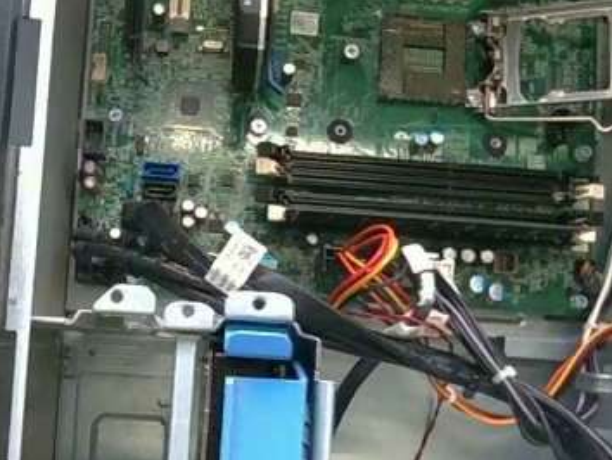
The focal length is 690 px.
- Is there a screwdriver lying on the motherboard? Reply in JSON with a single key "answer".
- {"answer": "no"}
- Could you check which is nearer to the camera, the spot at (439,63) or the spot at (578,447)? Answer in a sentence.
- The spot at (578,447) is closer to the camera.
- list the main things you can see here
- A green motherboard with a CPU socket and memory slots, black and coloured cables, a white label, a blue plastic part and a metal chassis.
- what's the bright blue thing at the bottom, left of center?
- It's a blue plastic latch or bracket set in the metal drive bay area.
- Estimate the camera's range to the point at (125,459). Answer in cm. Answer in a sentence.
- Its depth is about 31 cm.
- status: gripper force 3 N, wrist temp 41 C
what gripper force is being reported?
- The reported gripper force is 3 N.
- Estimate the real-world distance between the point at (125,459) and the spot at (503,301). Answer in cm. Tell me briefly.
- About 19 cm.
